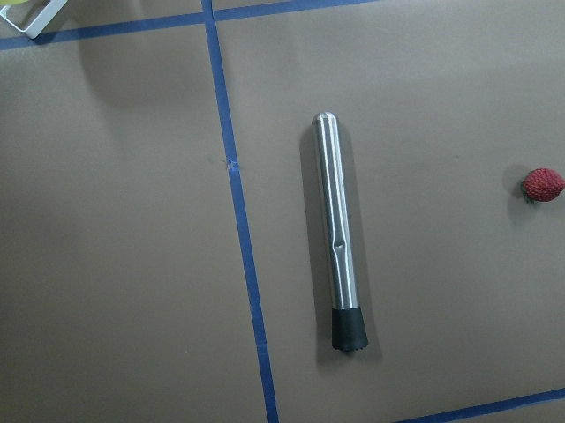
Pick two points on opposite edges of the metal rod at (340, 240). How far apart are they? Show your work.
Physical span ≈ 20.8 cm
Edges: (329, 112), (350, 352)
Span in the image = √((350 − 329)² + (352 − 112)²) = 241 px
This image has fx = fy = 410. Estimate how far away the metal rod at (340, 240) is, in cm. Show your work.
Distance = focal length × physical span ÷ span in the image = 410 × 20.8 ÷ 241 = 35.4 cm
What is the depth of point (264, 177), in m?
0.370
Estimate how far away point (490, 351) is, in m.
0.386
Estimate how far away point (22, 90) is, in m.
0.355
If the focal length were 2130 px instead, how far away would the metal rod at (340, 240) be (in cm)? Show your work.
Distance = focal length × physical span ÷ span in the image = 2130 × 20.8 ÷ 241 = 183.8 cm
